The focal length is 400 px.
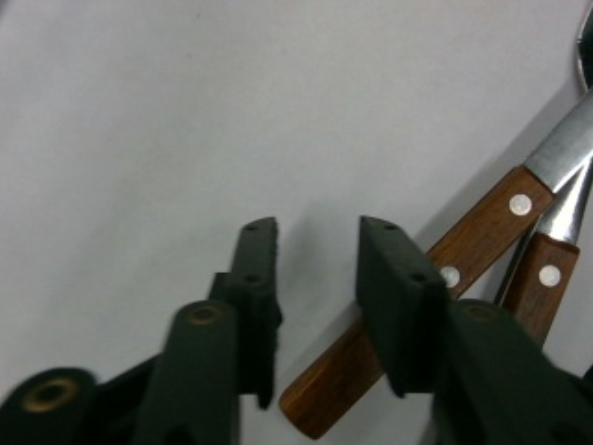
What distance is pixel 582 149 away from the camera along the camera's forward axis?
119 mm

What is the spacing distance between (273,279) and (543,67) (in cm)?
10.6

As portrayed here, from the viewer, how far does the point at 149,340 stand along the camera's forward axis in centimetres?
12.4

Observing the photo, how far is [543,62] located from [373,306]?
0.303ft

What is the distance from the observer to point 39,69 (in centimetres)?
12.4

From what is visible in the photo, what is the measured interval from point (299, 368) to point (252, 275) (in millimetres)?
59

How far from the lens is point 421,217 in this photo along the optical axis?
12.2cm

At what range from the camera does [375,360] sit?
0.111m

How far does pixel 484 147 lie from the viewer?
0.399 feet

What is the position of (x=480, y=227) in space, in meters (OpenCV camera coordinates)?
(0.053, 0.001, 0.117)

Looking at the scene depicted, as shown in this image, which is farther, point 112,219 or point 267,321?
point 112,219

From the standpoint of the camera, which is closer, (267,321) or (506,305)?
(267,321)

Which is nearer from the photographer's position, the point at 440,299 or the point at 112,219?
the point at 440,299

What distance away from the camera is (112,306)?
0.124 metres

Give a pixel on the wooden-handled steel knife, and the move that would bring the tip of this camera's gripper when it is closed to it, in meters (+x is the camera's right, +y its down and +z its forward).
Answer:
(486, 223), offset (0.048, -0.007, 0.003)

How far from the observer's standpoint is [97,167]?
4.88 inches

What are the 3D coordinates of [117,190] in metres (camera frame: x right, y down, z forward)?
(-0.056, -0.010, 0.124)

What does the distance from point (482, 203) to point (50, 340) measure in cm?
13.9
